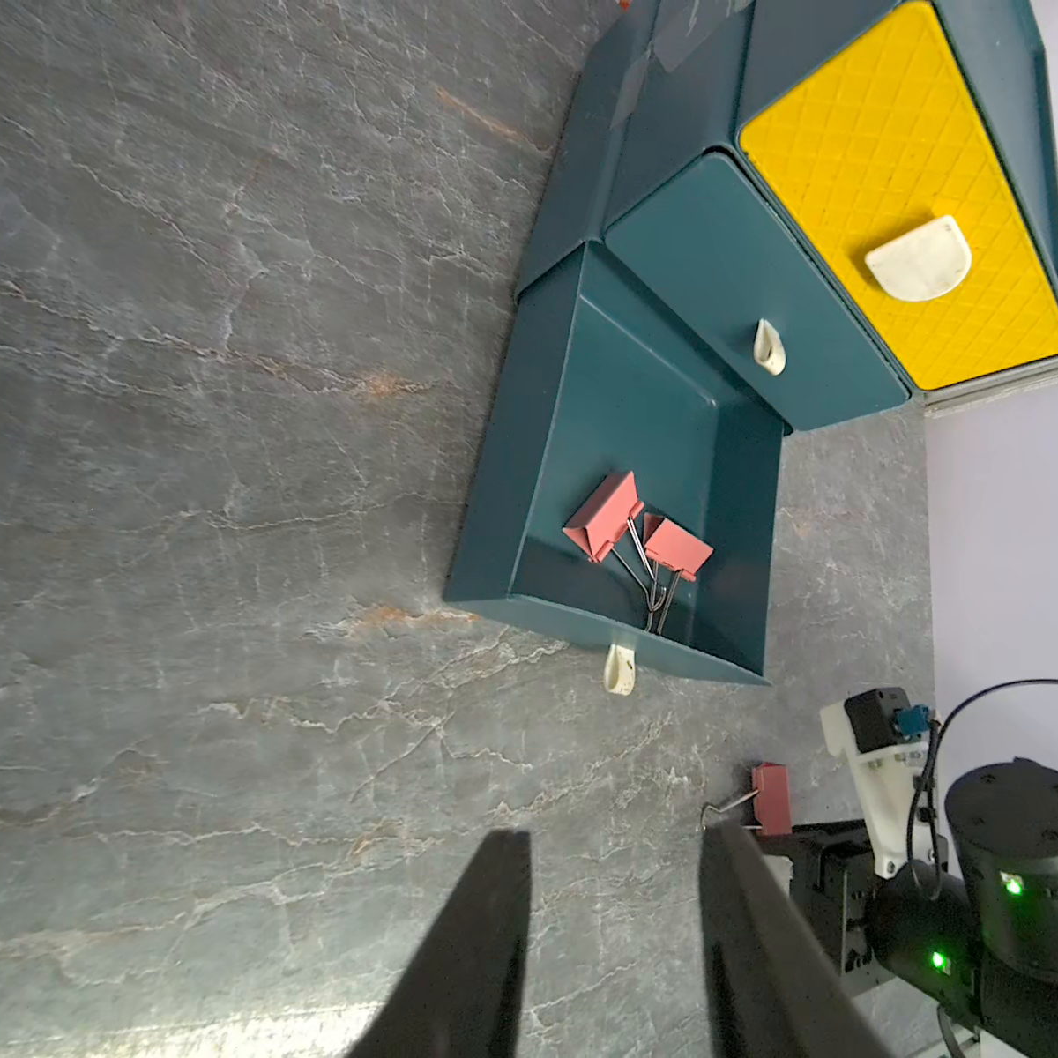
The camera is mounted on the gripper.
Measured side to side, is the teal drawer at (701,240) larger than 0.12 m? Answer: no
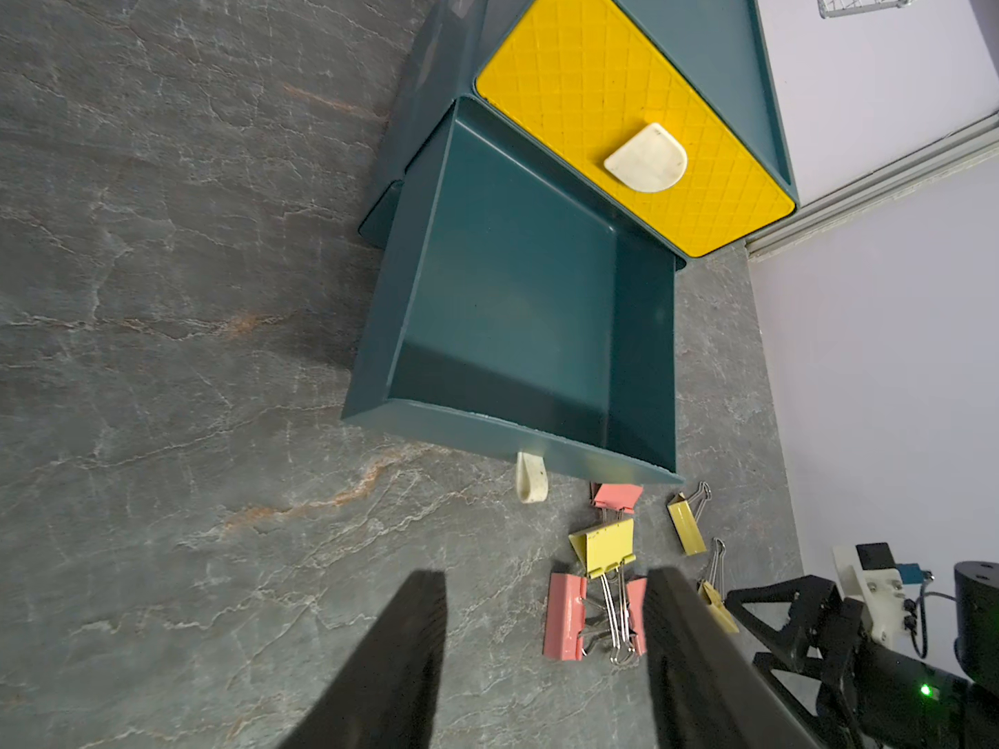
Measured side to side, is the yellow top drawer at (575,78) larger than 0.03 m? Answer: yes
